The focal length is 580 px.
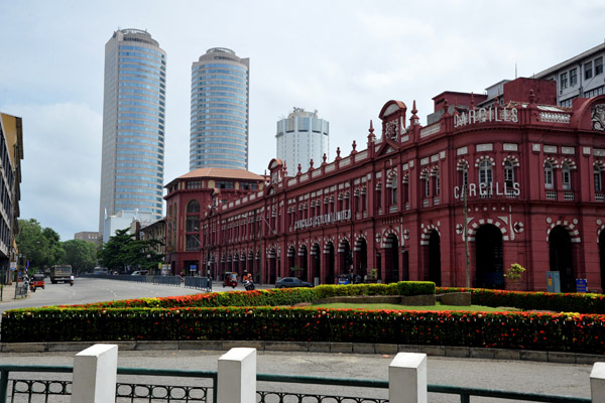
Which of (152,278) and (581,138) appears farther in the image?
(152,278)

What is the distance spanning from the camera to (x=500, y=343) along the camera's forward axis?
14594mm

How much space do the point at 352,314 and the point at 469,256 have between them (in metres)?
25.1

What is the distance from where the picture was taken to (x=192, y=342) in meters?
15.4

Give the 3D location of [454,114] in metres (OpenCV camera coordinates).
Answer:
(10.67, -6.13, 40.97)

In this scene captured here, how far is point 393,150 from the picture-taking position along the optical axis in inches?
1853

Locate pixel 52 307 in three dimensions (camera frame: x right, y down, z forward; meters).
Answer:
(-6.67, 2.84, 15.57)

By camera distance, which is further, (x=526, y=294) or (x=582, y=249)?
(x=582, y=249)

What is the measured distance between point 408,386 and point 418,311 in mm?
11029

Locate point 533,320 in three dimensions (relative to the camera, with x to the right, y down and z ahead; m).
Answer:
(5.72, 2.95, 14.39)

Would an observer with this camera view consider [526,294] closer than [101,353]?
No

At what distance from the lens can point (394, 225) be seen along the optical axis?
4653 cm

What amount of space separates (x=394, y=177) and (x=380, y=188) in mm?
2281

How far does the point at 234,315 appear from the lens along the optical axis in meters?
15.7

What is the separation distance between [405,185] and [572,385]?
35.4m

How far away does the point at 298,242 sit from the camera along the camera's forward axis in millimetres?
63812

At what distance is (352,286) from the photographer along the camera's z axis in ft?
98.1

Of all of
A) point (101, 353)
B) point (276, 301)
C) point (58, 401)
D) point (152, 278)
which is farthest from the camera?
point (152, 278)

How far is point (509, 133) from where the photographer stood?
38.8 m

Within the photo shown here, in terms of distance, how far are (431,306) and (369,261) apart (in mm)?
22471

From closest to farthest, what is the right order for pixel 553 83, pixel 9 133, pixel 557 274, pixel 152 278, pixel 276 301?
pixel 276 301
pixel 557 274
pixel 553 83
pixel 9 133
pixel 152 278

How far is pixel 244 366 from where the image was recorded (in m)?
4.98

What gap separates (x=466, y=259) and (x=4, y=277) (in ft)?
183
